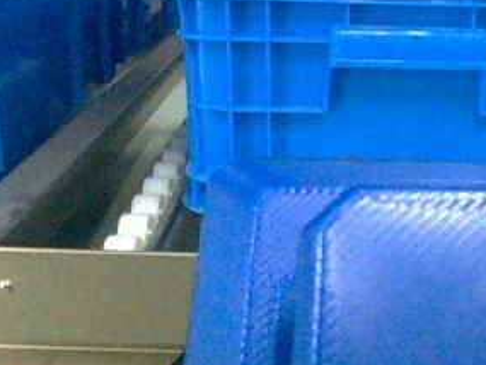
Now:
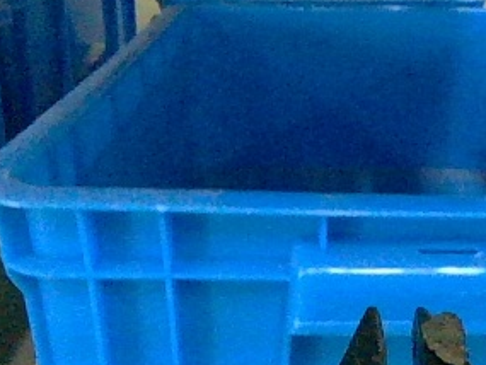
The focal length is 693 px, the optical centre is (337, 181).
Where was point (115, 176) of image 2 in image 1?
hidden
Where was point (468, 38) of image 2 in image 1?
out of view
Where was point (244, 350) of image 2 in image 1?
[304, 88]
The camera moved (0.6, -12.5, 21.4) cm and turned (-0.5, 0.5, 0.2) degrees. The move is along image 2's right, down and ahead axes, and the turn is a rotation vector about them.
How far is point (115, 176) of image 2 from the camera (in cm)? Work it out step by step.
Match in image 1: hidden, so can't triangulate
Depth ≈ 35.4 cm
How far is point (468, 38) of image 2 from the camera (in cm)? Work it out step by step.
Match in image 1: out of view, so can't triangulate
Depth ≈ 61.2 cm
